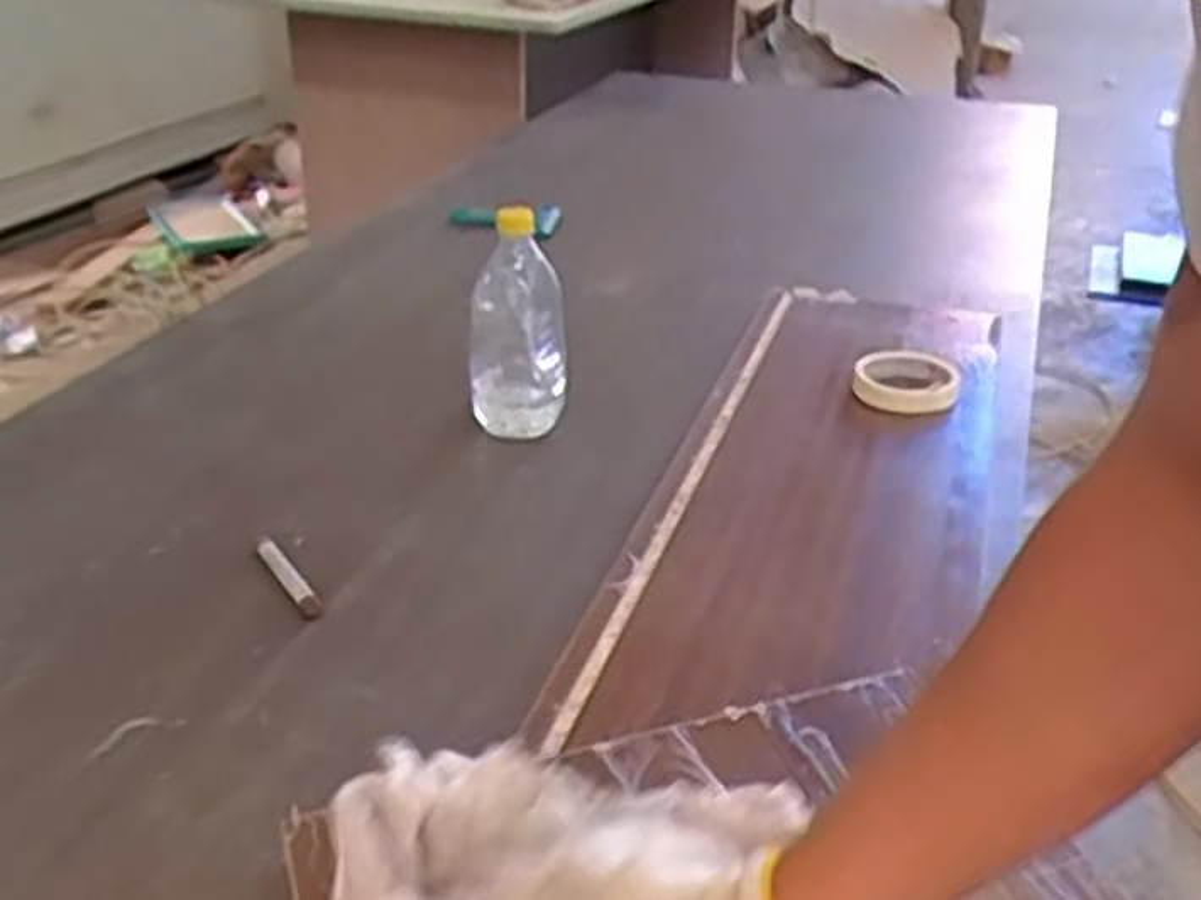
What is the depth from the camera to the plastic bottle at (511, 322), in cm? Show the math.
Edge pixels: (518, 205), (517, 439)
Real size parallel to the image plane ≈ 20.4 cm
Size in pixels = √((518 − 517)² + (439 − 205)²) = 234 px
Focal length ≈ 1230 px
Distance from the camera = focal length × real size / size in pixels = 1230 × 20.4 / 234 = 107.2 cm
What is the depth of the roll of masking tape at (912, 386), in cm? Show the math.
Edge pixels: (852, 375), (959, 389)
Real size parallel to the image plane ≈ 10.1 cm
Size in pixels = √((959 − 852)² + (389 − 375)²) = 108 px
Distance from the camera = focal length × real size / size in pixels = 1230 × 10.1 / 108 = 115.0 cm
